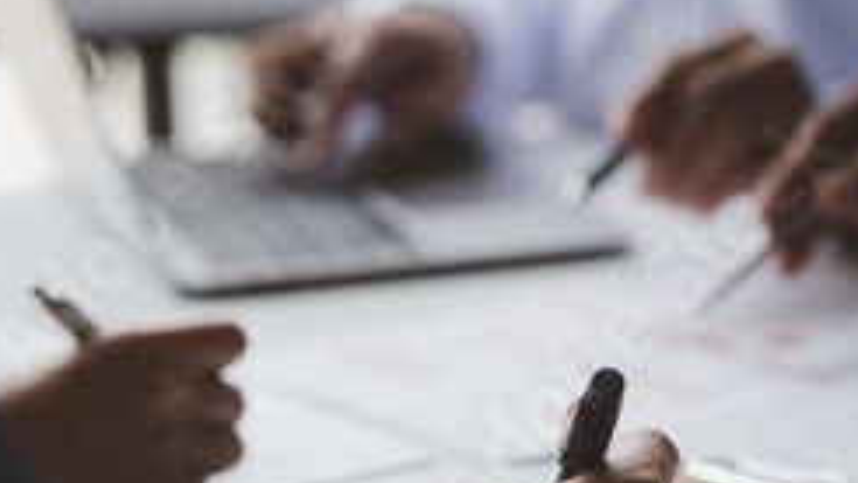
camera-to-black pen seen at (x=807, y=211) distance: 1.3 metres
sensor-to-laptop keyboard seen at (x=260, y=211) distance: 1.4 metres
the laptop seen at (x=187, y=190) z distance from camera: 1.4 metres
